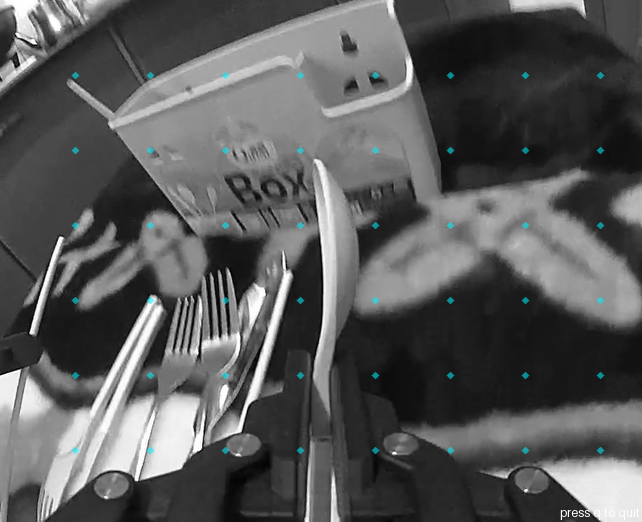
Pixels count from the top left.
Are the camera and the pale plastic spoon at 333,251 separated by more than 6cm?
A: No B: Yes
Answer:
B
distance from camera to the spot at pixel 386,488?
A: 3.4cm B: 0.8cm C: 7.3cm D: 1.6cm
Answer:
C
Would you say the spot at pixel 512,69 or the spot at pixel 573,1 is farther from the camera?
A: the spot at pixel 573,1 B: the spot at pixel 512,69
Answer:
A
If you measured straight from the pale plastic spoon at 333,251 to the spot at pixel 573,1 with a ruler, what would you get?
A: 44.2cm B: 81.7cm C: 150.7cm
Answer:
C
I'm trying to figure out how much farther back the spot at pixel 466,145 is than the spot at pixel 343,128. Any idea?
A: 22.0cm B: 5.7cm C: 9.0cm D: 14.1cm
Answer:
B
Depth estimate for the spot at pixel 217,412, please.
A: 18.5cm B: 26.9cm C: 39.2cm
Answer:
A
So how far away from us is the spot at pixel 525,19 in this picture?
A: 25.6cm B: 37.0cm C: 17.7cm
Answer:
B
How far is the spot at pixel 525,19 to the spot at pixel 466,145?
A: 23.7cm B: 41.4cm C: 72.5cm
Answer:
A
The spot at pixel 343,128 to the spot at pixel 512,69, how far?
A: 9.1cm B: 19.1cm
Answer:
B
